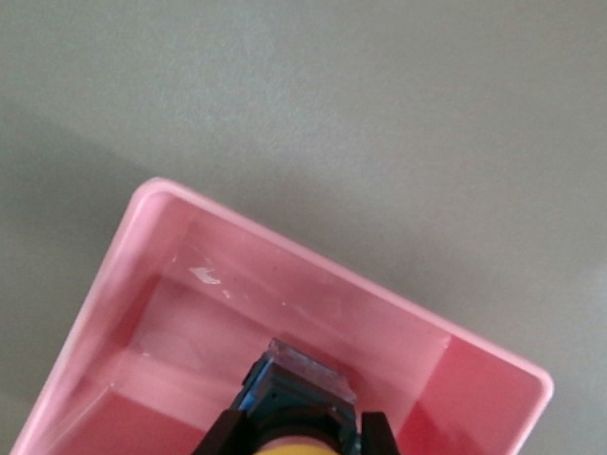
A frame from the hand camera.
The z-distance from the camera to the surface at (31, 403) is 22.4 cm.
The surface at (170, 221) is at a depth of 18.9 cm.
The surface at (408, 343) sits 22.7 cm from the camera.
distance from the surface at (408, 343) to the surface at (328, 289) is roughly 4.4 cm
